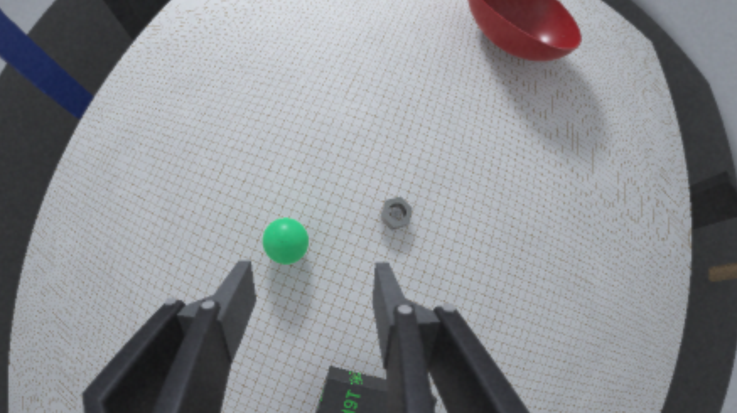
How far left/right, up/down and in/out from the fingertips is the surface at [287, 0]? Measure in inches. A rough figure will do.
left 2, up 10, forward 13

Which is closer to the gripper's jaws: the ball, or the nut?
ball

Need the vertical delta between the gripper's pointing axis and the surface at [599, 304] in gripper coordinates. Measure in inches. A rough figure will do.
down 4

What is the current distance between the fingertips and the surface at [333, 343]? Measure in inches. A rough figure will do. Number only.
6

